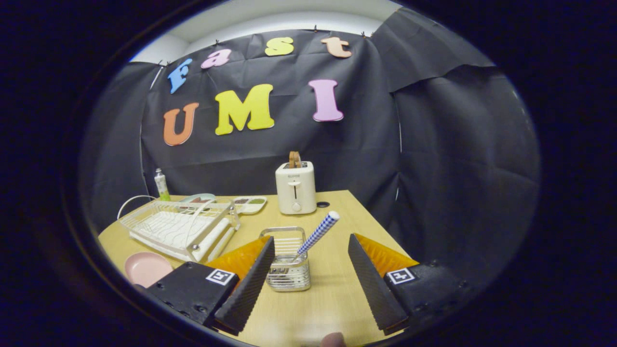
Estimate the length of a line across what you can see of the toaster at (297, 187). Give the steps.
Actual size ~ 12.2 cm
Endpoints: (277, 189), (314, 186)
Size in the image = sqrt((314 - 277)**2 + (189 - 186)**2) = 37 px
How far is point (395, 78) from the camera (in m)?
0.64
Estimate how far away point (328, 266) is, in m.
0.25
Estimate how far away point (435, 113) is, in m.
0.48
